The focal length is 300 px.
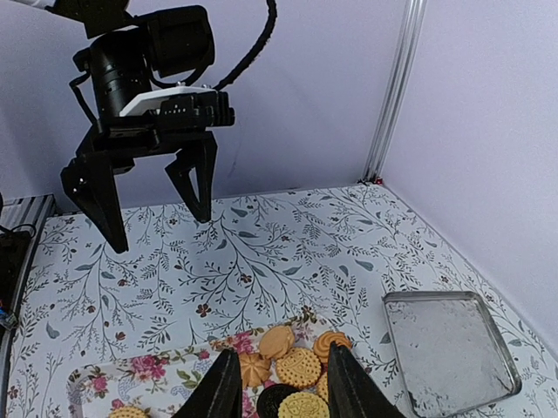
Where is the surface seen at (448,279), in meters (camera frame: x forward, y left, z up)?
(0.429, -0.279, -0.120)

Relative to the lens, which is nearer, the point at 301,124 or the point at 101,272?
the point at 101,272

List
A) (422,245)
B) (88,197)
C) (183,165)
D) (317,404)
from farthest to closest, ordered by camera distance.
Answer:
(422,245) > (183,165) > (317,404) > (88,197)

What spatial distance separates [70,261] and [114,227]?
239mm

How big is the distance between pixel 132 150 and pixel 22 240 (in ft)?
1.008

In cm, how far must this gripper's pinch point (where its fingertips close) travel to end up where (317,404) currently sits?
19.2

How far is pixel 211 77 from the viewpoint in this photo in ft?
1.546

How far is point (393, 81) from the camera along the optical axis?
59.9 cm

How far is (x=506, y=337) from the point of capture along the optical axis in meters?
0.330

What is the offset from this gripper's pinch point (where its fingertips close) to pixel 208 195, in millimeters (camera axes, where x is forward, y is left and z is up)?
(189, 70, 64)

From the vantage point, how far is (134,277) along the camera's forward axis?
13.87 inches

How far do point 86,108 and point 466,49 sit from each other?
0.617 m

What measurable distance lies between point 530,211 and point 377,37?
0.450 meters

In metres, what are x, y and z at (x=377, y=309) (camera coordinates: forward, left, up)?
(0.367, -0.131, -0.136)

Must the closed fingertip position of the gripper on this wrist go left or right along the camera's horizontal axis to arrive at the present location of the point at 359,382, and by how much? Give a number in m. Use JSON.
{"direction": "right", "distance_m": 0.019}

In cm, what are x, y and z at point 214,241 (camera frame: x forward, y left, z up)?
(43.6, 9.9, -5.1)

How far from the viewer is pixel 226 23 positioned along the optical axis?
424 mm

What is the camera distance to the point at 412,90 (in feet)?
1.894

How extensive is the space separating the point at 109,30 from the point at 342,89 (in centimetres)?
48.1

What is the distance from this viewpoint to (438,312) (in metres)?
0.365

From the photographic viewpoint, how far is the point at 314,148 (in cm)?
63.9

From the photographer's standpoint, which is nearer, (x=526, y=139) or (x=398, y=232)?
(x=526, y=139)

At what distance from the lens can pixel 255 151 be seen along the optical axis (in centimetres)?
59.0

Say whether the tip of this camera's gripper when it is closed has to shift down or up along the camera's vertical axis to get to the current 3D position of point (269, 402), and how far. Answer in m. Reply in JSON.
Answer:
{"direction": "down", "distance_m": 0.128}

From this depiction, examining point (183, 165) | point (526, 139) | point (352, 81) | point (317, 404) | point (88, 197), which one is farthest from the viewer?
point (352, 81)

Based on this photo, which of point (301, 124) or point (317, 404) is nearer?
point (317, 404)

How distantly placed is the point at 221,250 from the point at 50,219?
1.028 feet
